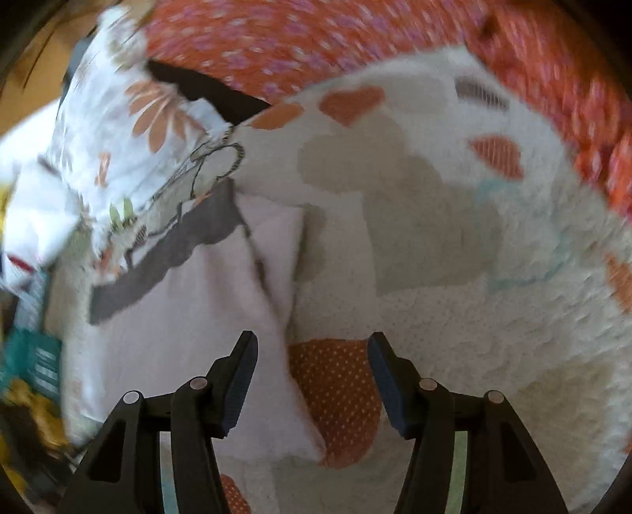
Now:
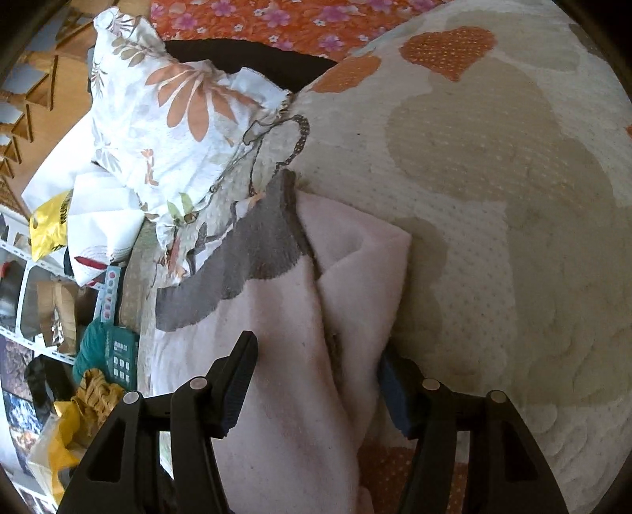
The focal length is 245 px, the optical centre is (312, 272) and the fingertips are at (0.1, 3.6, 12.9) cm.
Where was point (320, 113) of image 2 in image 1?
[253, 143]
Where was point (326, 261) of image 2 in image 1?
[254, 227]
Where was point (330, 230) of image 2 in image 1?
[256, 212]
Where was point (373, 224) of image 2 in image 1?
[282, 206]
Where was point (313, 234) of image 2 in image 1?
[245, 214]
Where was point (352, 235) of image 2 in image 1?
[269, 214]
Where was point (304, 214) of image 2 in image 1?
[239, 203]
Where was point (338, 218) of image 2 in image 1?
[261, 205]
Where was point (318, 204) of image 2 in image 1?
[249, 198]
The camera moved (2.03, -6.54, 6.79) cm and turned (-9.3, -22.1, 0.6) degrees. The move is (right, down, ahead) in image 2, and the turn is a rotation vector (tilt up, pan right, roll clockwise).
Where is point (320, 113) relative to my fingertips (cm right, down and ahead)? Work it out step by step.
Same point in image 1: (253, 143)
Lens distortion: too large to triangulate
Depth by eye ≈ 19.4 cm
Right of the camera ≈ 0.8 cm
Down from the camera ≈ -14.9 cm
From the fingertips = (right, down, depth) − fingertips = (0.8, -14.9, 19.4) − (0.1, 3.6, 12.9) = (0.7, -18.5, 6.5) cm
Is that point where the fingertips would close? no
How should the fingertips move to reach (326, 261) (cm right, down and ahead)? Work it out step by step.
Same point in image 1: (254, 227)
Lens distortion: small
Corrected for the turn = (254, 227) rotated by (9.3, 22.1, -0.6) degrees = (349, 185)
Parallax in y = 185 − 261 = -76 px
Pixels from centre = 185 − 272 = -87 px
Depth = (focal length × move down − pixels from centre × move ahead) / parallax = (245 × (-6.54) − (-87) × 6.79) / (-76) = (-1602.3 − (-590.73)) / (-76) = -1011.57 / (-76) = 13.3 cm
Right of the camera = (x − centre x) × depth / focal length = (326 − 312) × 13.3 / 245 = 0.8 cm
Down from the camera = (y − centre y) × depth / focal length = (261 − 272) × 13.3 / 245 = -0.6 cm
From the fingertips = (right, down, depth) − fingertips = (0.8, -0.6, 13.3) − (0.1, 3.6, 12.9) = (0.7, -4.2, 0.4) cm
Is that point where the fingertips would close? no
